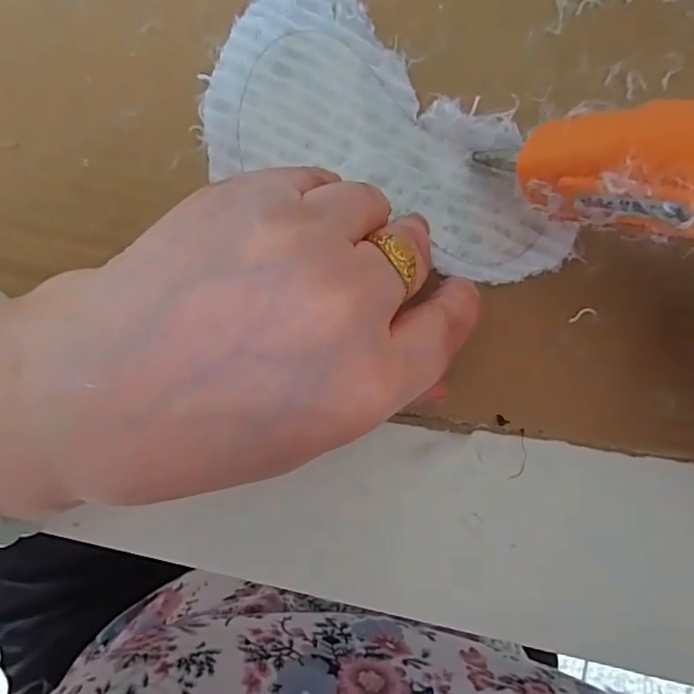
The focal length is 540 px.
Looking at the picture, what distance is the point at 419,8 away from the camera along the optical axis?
20.4 cm

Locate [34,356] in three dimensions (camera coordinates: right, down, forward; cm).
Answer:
(-7.4, 0.2, 12.6)

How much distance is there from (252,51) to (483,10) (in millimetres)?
92

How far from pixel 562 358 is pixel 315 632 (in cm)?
14.3

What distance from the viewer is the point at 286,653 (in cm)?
19.7

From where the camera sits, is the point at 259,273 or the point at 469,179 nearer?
the point at 259,273

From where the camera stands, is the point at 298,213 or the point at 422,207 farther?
the point at 422,207

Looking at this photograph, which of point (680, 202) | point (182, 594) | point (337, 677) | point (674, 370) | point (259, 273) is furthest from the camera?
point (182, 594)

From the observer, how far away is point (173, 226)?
0.417ft

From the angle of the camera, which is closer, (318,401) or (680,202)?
(318,401)

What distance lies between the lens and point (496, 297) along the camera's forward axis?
20.8 centimetres

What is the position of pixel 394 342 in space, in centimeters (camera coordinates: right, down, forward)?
(1.1, -0.1, 13.5)

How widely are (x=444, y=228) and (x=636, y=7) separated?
0.12 metres

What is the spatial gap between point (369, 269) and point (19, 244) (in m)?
0.13

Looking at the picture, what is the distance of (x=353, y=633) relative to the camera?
8.60 inches

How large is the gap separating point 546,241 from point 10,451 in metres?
0.19

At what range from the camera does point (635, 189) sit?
15.0 cm

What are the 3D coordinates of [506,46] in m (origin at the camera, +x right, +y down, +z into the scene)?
(0.061, -0.116, 0.210)

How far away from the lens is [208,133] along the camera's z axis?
7.31 inches

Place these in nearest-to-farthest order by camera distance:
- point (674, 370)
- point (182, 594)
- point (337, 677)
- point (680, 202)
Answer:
point (680, 202), point (337, 677), point (674, 370), point (182, 594)

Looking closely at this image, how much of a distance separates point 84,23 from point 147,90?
3.2cm

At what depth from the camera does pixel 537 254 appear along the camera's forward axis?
207 mm

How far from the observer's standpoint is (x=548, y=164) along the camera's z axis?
0.556 ft
